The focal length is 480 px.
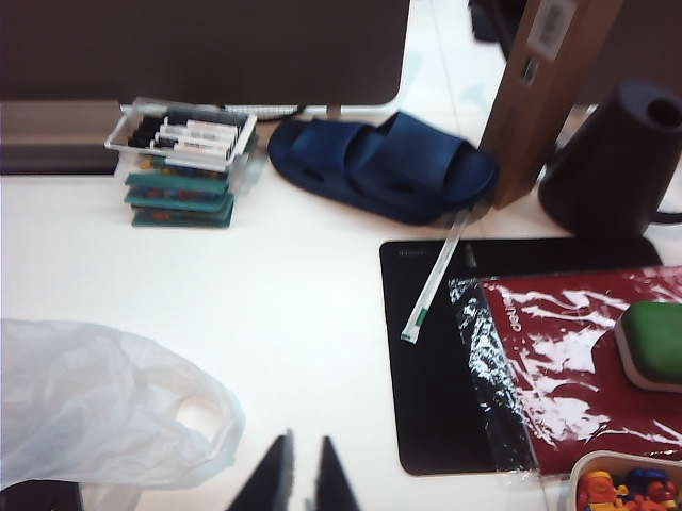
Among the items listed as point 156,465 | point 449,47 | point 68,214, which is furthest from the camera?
point 449,47

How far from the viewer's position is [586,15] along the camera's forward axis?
18.18 inches

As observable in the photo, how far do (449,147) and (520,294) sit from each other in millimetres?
200

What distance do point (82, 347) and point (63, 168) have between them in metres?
0.367

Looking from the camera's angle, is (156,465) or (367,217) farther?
(367,217)

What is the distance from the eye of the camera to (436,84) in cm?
84.2

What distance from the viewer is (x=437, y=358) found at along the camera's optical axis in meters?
0.539

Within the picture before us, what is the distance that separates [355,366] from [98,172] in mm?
473

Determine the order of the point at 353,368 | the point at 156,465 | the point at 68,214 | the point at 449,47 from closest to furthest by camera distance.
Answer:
1. the point at 156,465
2. the point at 353,368
3. the point at 68,214
4. the point at 449,47

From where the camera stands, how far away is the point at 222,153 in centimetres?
63.0

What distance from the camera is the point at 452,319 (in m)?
0.567

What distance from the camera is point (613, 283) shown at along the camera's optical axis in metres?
0.597

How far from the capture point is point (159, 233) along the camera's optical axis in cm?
64.2

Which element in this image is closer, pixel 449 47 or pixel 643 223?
pixel 643 223

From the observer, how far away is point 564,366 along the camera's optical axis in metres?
0.532

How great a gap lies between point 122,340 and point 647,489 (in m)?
0.516

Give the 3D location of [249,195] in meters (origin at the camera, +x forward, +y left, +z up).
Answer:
(0.685, 0.138, 0.083)

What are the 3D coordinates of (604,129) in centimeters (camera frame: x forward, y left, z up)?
(57.0, -30.1, 14.6)

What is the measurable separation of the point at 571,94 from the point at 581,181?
11.4 cm

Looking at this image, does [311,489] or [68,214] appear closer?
[311,489]

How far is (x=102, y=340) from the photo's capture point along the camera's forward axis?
1.554 feet

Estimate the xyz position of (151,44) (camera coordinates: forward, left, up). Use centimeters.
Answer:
(67.4, 27.0, 29.1)

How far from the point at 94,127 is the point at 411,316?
0.558m
